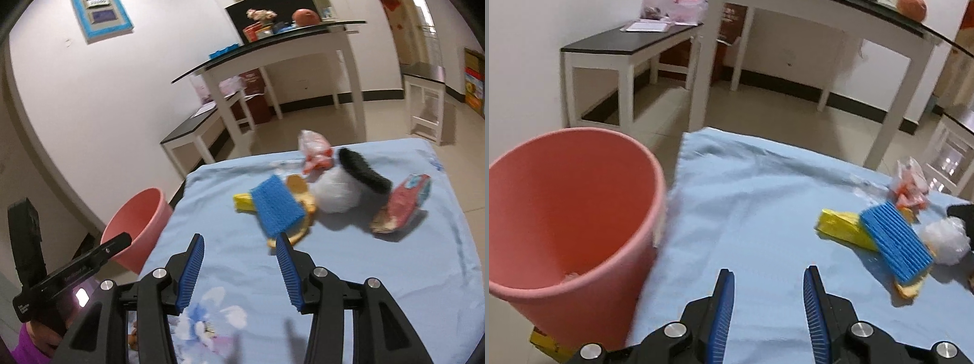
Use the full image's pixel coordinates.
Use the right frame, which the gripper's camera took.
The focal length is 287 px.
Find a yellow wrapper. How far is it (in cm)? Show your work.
Position in the image: (842, 224)
Edges: (845, 243), (854, 213)
Span in pixels = √((854 - 845)² + (243 - 213)²) = 31 px
Physical span ≈ 3.3 cm
Distance from the camera = focal length · physical span / span in pixels = 287 · 3.3 / 31 = 30.6 cm
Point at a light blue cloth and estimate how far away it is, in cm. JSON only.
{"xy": [758, 213], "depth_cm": 29.4}
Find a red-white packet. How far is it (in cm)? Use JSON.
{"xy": [909, 183], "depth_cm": 35.0}
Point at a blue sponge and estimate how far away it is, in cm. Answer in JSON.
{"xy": [895, 243], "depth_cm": 27.4}
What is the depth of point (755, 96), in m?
1.76
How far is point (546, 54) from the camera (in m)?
0.64
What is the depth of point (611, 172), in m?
0.29
